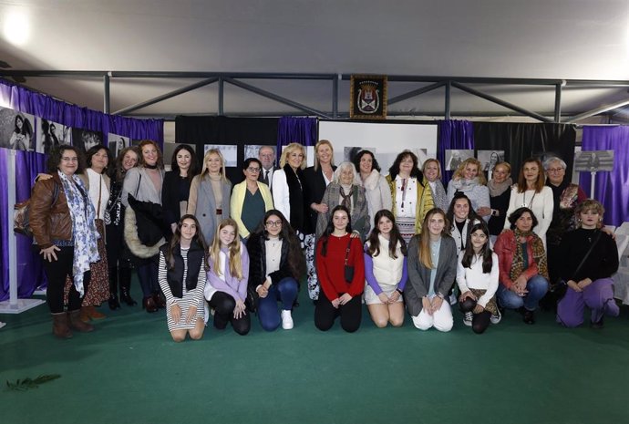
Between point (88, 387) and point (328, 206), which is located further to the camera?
point (328, 206)

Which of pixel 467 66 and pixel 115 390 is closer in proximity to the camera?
pixel 115 390

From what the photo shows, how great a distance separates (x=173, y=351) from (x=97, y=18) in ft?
10.9

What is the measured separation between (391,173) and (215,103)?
4768 mm

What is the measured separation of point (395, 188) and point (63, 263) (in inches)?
121

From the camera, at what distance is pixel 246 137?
6039 millimetres

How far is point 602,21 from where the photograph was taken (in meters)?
3.90

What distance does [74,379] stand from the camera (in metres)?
2.43

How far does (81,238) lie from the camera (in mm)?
3135

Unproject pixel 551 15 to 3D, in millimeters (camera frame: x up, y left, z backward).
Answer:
(1872, -2260, -3783)

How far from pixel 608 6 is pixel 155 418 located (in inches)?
189

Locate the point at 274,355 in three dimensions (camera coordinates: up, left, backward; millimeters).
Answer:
(-1031, 286, -2854)

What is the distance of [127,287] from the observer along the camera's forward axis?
13.2ft

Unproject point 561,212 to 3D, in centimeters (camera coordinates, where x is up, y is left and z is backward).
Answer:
(0, -262, -420)

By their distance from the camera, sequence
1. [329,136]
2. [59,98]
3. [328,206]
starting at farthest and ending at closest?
[59,98] → [329,136] → [328,206]

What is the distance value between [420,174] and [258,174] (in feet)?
5.72

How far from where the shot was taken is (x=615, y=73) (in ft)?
18.6

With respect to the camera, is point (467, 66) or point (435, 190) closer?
point (435, 190)

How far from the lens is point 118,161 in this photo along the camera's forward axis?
3.87m

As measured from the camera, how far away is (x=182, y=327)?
122 inches

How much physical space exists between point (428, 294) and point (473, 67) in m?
3.59

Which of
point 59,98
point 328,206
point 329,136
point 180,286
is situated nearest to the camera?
point 180,286

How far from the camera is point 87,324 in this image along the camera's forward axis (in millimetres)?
3324
